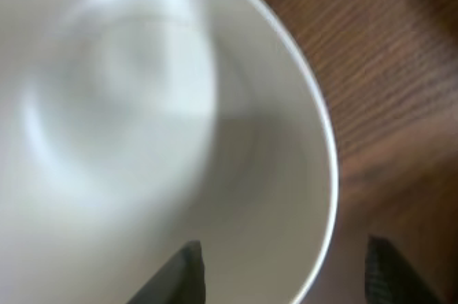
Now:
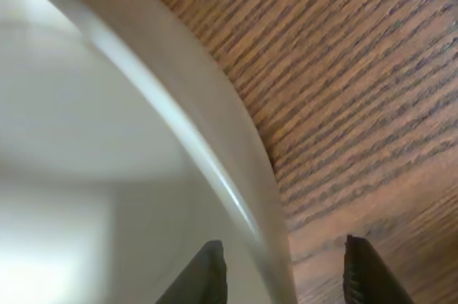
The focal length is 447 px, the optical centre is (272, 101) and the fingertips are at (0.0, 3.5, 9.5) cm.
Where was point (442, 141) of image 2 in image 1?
[412, 116]
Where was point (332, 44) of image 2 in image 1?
[349, 55]
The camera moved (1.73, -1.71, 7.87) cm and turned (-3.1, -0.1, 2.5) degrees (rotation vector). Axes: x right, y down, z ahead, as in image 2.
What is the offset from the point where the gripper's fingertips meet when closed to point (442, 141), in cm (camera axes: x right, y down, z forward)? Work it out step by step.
Match in image 1: (412, 116)
Lens distortion: small
With the camera's turn undone = (412, 116) rotated by (3.1, 0.1, -2.5) degrees = (413, 86)
Disparity in y = 86 − 141 = -55 px
Pixels from centre = 86 − 101 = -15 px
Depth = (focal length × move down − pixels from centre × move ahead) / disparity = (447 × (-1.71) − (-15) × 7.87) / (-55) = (-764.37 − (-118.05)) / (-55) = -646.32 / (-55) = 11.8 cm
Right of the camera = (x − centre x) × depth / focal length = (442 − 272) × 11.8 / 447 = 4.5 cm
Down from the camera = (y − centre y) × depth / focal length = (141 − 101) × 11.8 / 447 = 1.1 cm
Offset = (right, down, depth) − fingertips = (4.5, 1.1, 11.8) − (0.0, 3.5, 9.5) = (4.5, -2.4, 2.3) cm
Is that point where the fingertips would close? no
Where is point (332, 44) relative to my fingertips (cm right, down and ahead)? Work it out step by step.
Match in image 1: (349, 55)
Lens distortion: small
With the camera's turn undone = (349, 55) rotated by (3.1, 0.1, -2.5) degrees = (348, 27)
Disparity in y = 27 − 44 = -17 px
Pixels from centre = 27 − 101 = -74 px
Depth = (focal length × move down − pixels from centre × move ahead) / disparity = (447 × (-1.71) − (-74) × 7.87) / (-17) = (-764.37 − (-582.38)) / (-17) = -181.99 / (-17) = 10.7 cm
Right of the camera = (x − centre x) × depth / focal length = (332 − 272) × 10.7 / 447 = 1.4 cm
Down from the camera = (y − centre y) × depth / focal length = (44 − 101) × 10.7 / 447 = -1.4 cm
Offset = (right, down, depth) − fingertips = (1.4, -1.4, 10.7) − (0.0, 3.5, 9.5) = (1.4, -4.9, 1.2) cm
Is that point where the fingertips would close? no
